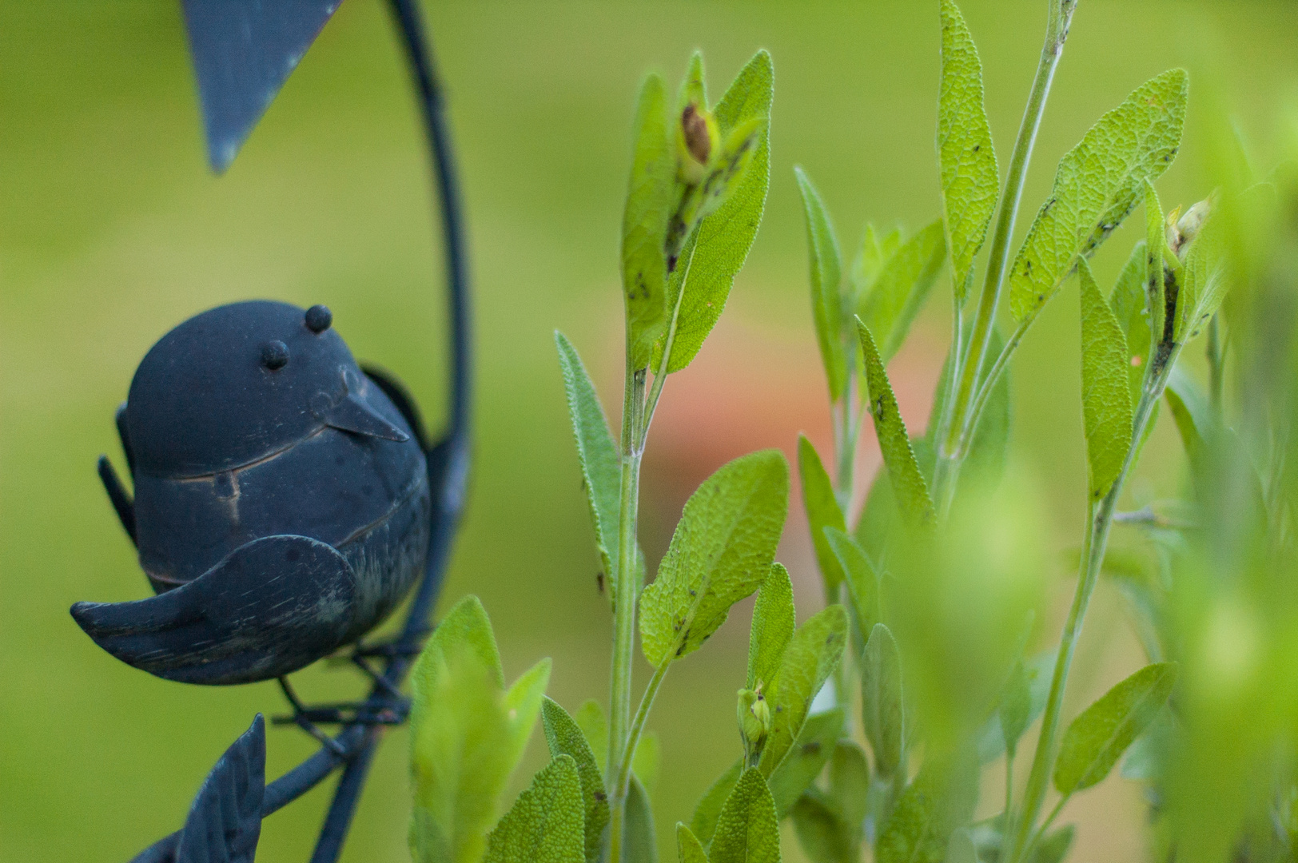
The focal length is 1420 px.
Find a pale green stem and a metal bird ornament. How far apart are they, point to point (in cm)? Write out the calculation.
Pale green stem: at (639, 727), depth ≈ 23.3 cm
Metal bird ornament: at (260, 499), depth ≈ 25.4 cm
Gap across the image ≈ 7.7 cm
Depth gap = 25.4 − 23.3 = 2.1 cm
Total distance = √(gap across the image² + depth gap²) = √(7.7² + 2.1²) = 8.0 cm
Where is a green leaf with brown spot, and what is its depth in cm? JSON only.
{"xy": [648, 224], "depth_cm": 20.2}
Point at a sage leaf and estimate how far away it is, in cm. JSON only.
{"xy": [725, 222], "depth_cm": 23.2}
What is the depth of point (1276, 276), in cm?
18.5
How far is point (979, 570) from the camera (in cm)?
17.5
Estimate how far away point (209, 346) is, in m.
0.259
